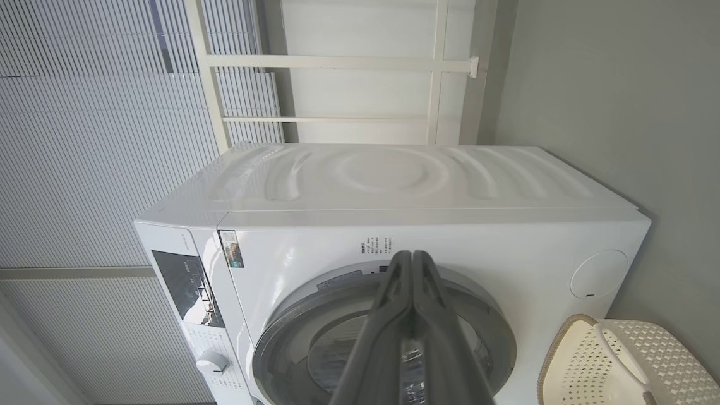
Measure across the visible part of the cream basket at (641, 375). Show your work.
True size ~ 26.4 cm
Edges: (539, 375), (710, 375)
Size in the image = 710 - 539 = 171 px
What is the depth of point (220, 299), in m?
0.47
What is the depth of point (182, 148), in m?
1.21
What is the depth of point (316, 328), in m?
0.48
